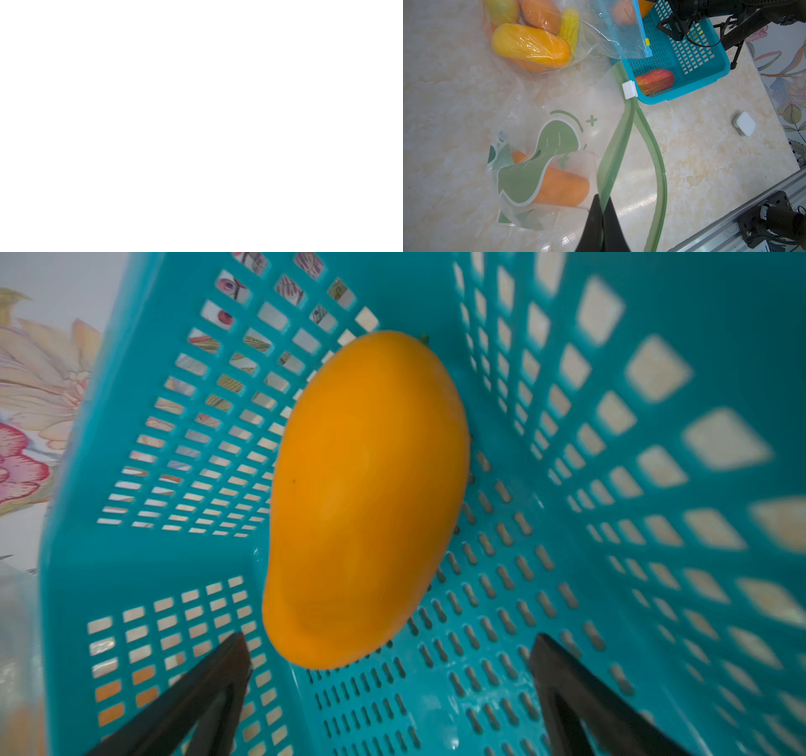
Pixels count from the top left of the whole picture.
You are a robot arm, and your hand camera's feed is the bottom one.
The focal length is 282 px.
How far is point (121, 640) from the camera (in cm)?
15.3
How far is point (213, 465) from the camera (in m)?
0.145
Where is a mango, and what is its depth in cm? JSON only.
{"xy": [366, 496], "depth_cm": 8.6}
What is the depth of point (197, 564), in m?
0.188
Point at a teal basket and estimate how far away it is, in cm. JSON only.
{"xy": [174, 557], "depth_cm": 17.8}
